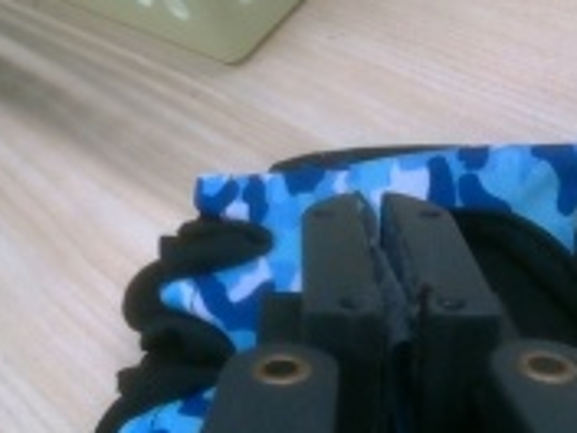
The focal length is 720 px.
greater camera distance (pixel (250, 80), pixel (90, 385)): pixel (250, 80)
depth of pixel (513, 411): 2.5 in
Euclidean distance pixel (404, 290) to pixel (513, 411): 1.0 in
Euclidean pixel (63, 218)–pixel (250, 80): 2.5 in
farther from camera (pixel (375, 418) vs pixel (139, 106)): pixel (139, 106)
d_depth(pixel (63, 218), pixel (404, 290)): 4.2 in
